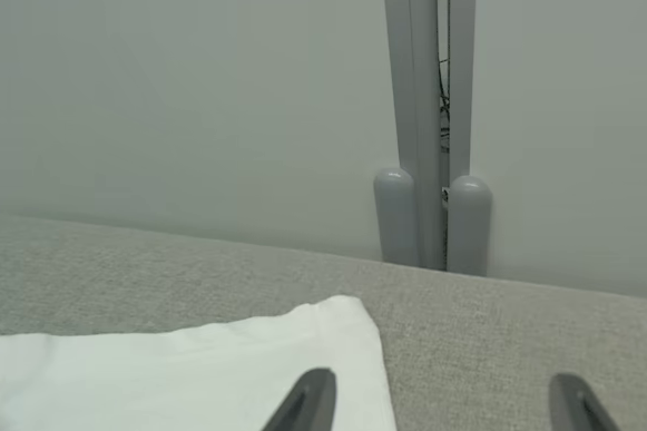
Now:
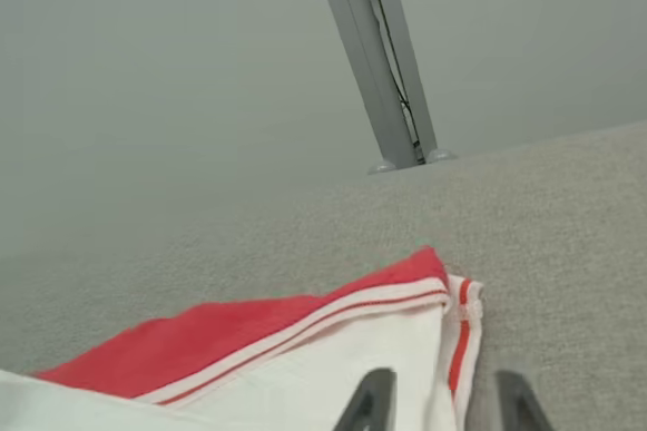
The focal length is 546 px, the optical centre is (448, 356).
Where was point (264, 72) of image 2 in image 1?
[244, 19]
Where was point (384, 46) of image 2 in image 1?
[408, 37]
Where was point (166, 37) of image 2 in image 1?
out of view
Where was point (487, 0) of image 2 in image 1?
[553, 27]
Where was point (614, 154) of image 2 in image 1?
out of view
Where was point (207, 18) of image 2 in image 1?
out of view
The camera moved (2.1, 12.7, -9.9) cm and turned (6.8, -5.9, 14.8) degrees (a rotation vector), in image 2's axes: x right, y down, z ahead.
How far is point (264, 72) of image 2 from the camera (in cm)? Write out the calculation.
Same point in image 1: (244, 19)
Lens distortion: small
With the camera's turn undone = (244, 19) rotated by (-6.8, 5.9, -14.8) degrees = (252, 162)
Disparity in y = 162 - 72 = 90 px
Pixels from centre = 162 - 356 = -194 px
Depth = (focal length * move down - pixels from centre * move ahead) / disparity = (546 * 12.7 - (-194) * (-9.9)) / 90 = (6934.2 - 1920.6) / 90 = 5013.6 / 90 = 55.7 cm
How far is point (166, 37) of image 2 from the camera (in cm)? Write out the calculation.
Same point in image 1: out of view, so can't triangulate
Estimated depth ≈ 53.8 cm
